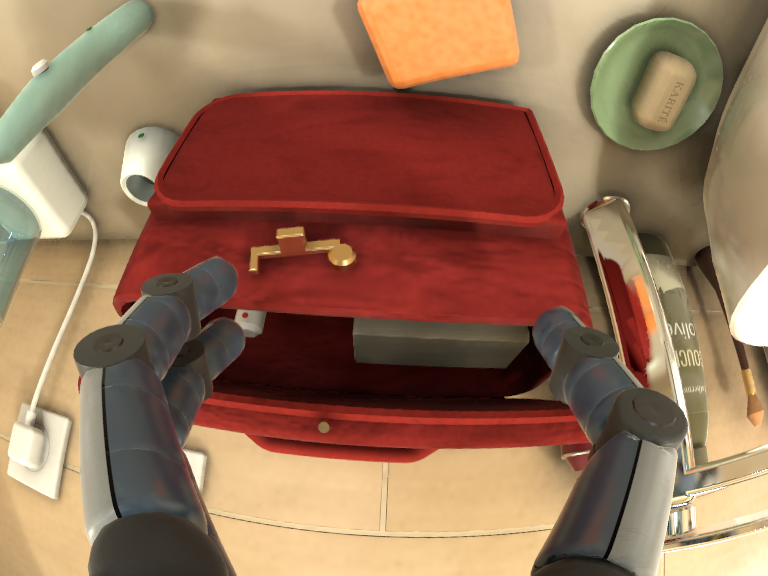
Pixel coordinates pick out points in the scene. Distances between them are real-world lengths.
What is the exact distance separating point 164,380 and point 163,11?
0.772 feet

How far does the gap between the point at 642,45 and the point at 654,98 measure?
0.121 ft

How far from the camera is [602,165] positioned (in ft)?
0.90

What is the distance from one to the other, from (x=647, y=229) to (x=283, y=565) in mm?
452

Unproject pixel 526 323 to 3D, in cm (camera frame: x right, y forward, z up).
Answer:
(6.2, 15.9, -1.5)

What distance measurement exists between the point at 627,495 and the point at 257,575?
0.29 meters

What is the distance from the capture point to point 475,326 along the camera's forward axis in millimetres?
189

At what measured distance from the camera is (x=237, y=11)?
0.604ft

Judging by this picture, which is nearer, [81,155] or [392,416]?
[392,416]

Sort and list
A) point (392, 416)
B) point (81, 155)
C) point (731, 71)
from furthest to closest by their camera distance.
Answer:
point (81, 155), point (731, 71), point (392, 416)

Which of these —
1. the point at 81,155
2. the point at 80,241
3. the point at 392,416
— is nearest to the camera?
the point at 392,416

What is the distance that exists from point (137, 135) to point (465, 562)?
16.59 inches

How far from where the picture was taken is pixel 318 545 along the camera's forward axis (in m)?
0.24

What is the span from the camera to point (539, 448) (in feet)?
0.92

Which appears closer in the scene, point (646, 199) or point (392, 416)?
point (392, 416)

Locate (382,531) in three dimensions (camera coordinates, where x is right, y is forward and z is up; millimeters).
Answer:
(-1, 250, -182)

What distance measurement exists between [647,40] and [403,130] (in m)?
0.18

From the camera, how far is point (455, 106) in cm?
21.9

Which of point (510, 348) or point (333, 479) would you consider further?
point (333, 479)

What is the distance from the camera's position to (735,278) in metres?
0.18

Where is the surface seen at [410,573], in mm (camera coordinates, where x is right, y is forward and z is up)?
(20, 231, -211)

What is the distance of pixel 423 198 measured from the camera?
0.17 metres

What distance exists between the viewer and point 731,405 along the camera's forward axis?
0.29 m
